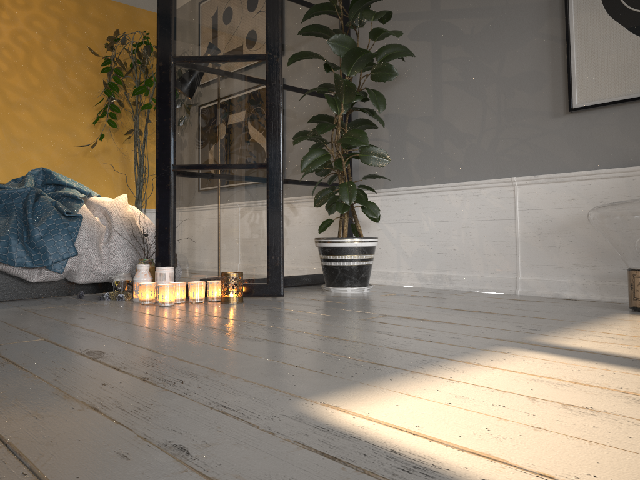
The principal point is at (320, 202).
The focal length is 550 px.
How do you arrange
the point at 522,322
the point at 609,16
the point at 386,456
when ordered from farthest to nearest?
1. the point at 609,16
2. the point at 522,322
3. the point at 386,456

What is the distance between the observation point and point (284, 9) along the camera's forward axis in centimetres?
341

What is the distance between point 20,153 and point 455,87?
12.3 feet

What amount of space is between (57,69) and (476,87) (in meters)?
3.84

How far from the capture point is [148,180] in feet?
18.3

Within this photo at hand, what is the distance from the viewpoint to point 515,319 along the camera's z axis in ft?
6.50

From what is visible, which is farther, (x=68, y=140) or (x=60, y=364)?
(x=68, y=140)

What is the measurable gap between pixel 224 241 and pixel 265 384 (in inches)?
65.0

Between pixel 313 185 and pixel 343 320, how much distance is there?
158 cm

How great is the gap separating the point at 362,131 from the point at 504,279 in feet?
3.51

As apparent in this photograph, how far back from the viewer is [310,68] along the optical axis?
3531 mm

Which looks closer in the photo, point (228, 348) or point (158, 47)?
point (228, 348)

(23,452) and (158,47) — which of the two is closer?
(23,452)

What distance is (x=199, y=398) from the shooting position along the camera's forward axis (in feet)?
3.49

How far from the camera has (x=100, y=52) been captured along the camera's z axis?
5.30m

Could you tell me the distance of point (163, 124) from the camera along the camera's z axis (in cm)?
280

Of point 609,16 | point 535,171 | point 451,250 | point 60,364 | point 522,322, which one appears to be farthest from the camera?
point 451,250

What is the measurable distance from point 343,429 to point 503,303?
5.69 feet

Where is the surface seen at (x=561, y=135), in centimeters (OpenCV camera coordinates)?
(118, -33, 269)

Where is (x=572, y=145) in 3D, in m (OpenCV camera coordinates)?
(1.21, -0.27, 2.65)

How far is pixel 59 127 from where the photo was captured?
5013 millimetres

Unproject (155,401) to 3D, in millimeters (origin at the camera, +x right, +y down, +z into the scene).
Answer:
(-310, 375, 1041)

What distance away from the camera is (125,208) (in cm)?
320
